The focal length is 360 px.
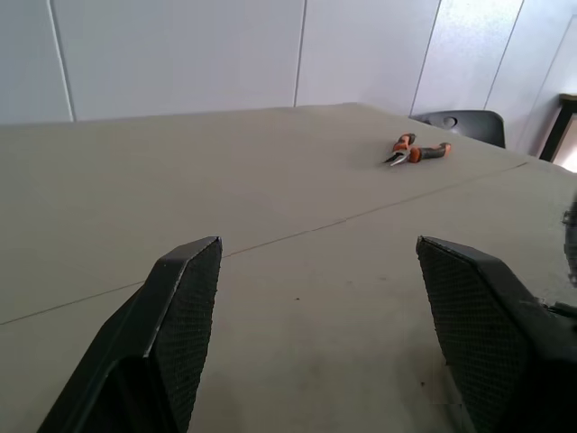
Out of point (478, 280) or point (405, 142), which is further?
point (405, 142)

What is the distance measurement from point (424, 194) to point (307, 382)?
10.97 inches

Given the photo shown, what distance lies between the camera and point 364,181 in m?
0.402

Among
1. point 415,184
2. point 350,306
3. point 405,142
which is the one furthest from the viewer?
point 405,142

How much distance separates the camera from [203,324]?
86mm

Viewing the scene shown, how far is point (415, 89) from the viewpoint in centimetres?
86.2

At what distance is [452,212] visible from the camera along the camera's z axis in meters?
0.357

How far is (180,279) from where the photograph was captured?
0.236 feet

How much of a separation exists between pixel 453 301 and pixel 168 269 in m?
0.065

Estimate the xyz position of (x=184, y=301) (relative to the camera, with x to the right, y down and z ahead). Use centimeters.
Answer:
(-2.1, 1.8, 7.3)

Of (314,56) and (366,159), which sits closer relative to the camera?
(366,159)

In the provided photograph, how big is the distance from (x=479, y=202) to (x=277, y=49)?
0.430 metres

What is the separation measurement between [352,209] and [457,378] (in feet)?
0.862

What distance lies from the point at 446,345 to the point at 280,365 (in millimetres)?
111

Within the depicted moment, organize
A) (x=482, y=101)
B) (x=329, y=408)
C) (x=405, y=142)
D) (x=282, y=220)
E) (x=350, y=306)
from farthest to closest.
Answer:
1. (x=482, y=101)
2. (x=405, y=142)
3. (x=282, y=220)
4. (x=350, y=306)
5. (x=329, y=408)

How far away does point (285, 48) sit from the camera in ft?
2.058

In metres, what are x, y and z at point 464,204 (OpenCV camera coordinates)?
(0.190, -0.012, 0.378)

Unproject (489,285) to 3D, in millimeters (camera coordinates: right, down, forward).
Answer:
(40, 14, 70)

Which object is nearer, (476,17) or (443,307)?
(443,307)

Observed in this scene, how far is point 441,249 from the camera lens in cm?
9.0

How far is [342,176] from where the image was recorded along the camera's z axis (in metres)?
0.409

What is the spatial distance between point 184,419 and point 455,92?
3.479 ft

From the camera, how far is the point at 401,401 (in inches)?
6.57
